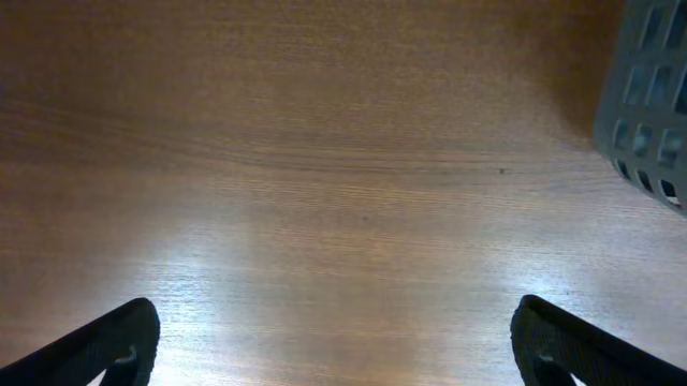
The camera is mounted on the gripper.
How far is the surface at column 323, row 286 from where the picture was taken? 35.3 cm
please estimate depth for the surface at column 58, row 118 30.6 cm
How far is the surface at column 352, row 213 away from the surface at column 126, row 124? 21.7 cm
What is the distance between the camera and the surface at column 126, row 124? 30.6 cm
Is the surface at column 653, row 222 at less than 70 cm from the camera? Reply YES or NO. YES
